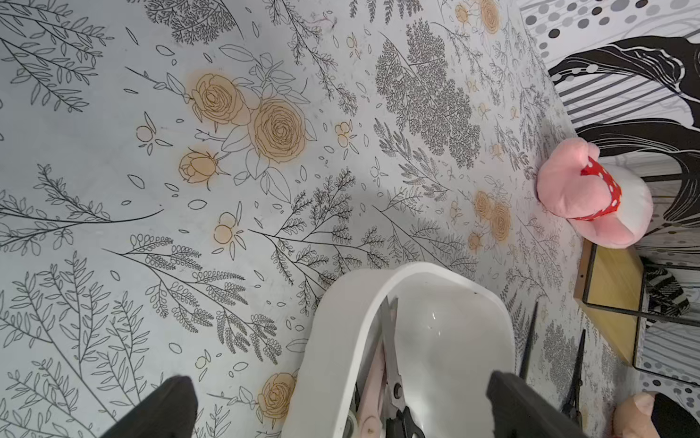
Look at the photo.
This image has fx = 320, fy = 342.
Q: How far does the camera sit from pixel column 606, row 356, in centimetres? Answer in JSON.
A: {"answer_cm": 58.4}
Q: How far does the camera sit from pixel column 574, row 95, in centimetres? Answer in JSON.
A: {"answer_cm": 48.9}
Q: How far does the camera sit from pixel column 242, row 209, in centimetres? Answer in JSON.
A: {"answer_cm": 19.0}
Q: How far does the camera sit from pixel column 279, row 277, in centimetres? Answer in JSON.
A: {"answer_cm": 20.5}
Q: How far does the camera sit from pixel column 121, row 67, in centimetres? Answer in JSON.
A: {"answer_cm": 15.1}
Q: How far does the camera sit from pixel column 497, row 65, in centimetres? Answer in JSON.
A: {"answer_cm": 37.3}
